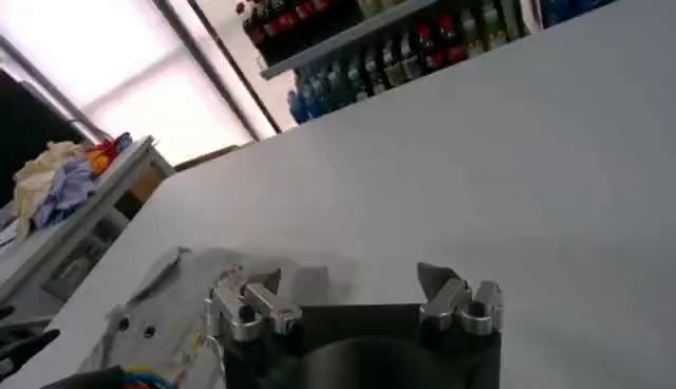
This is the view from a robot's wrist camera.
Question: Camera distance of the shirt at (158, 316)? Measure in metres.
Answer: 0.372

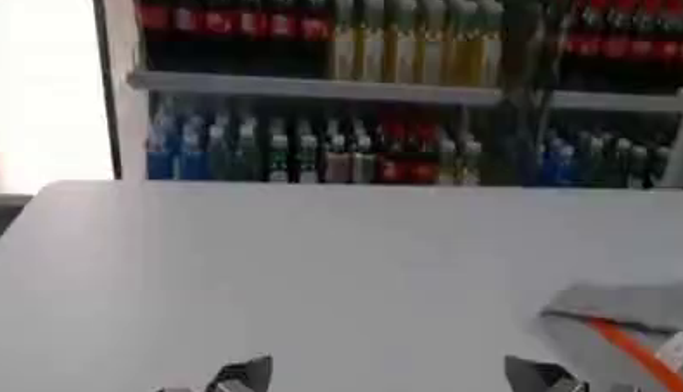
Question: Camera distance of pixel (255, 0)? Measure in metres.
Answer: 1.298

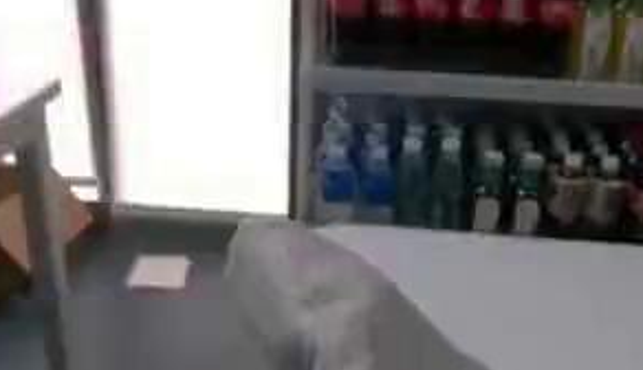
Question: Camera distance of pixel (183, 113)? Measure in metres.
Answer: 2.065

